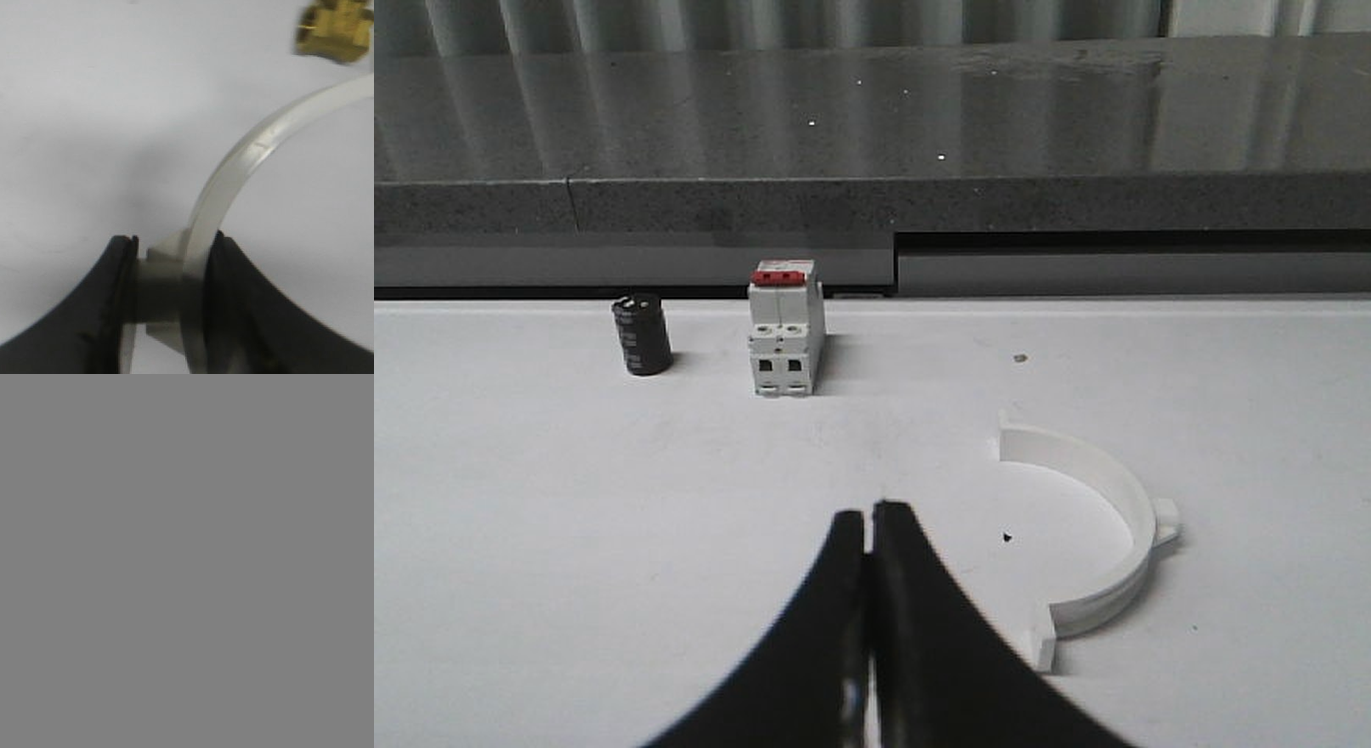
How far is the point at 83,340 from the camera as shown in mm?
69

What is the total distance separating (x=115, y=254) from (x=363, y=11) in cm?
17.9

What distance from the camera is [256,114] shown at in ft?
0.73

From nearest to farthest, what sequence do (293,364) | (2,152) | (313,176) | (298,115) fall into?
1. (293,364)
2. (298,115)
3. (2,152)
4. (313,176)

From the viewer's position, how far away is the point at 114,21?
0.21 m

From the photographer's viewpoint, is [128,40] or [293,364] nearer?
[293,364]

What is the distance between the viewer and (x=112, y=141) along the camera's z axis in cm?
21.0

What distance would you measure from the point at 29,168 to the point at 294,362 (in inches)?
6.72

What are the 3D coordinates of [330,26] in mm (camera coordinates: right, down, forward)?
(71, -79, 208)

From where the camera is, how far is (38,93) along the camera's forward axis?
202mm

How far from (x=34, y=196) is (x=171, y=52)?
101mm

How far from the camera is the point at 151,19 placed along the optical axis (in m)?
0.21

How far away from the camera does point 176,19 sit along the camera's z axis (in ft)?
0.70

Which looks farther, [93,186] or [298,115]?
[93,186]

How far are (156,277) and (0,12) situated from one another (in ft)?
0.52

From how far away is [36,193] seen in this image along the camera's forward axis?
0.20 meters

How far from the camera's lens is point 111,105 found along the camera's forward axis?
0.21 meters

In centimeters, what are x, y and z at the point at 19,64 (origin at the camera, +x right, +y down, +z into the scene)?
(-8.2, -6.0, 20.0)

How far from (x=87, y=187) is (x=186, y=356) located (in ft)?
0.37

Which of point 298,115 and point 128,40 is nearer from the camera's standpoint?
point 298,115

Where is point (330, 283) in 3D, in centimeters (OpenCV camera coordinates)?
(7.8, 5.3, 23.6)

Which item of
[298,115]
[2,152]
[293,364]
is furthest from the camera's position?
[2,152]

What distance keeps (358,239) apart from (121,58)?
0.530ft
